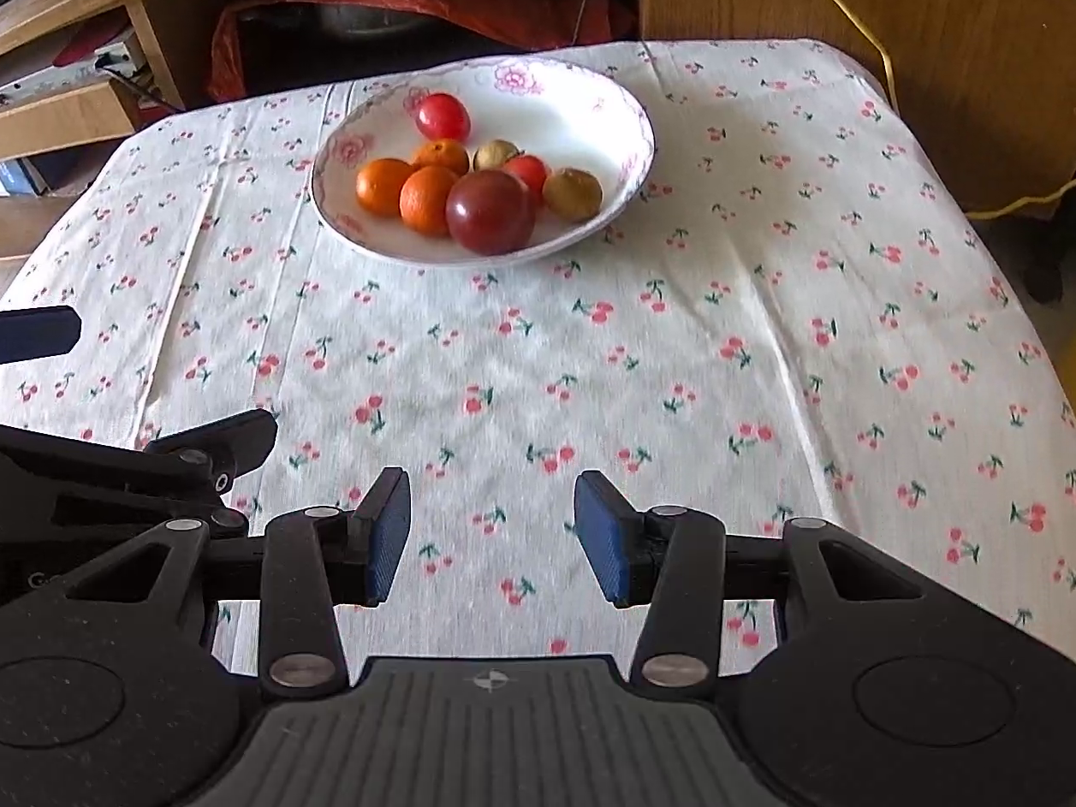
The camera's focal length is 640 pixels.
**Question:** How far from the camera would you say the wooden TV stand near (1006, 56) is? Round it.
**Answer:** approximately 33 centimetres

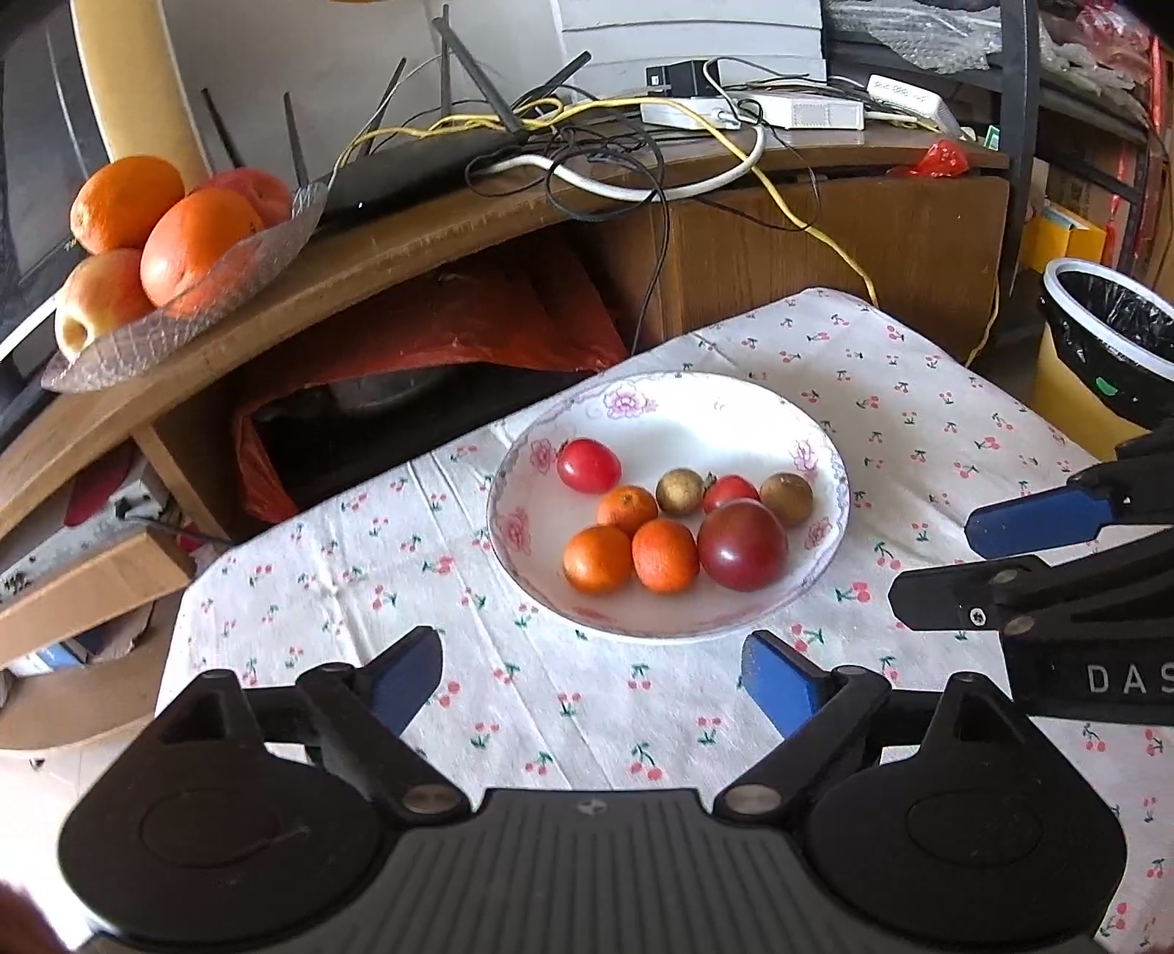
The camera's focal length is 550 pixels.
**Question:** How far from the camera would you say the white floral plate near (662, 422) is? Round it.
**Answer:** approximately 32 centimetres

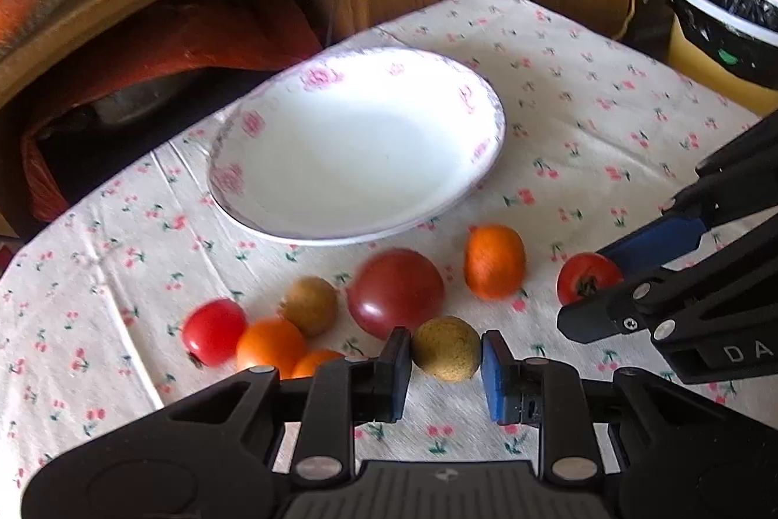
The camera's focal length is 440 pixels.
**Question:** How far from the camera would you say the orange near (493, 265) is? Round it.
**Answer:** approximately 19 centimetres

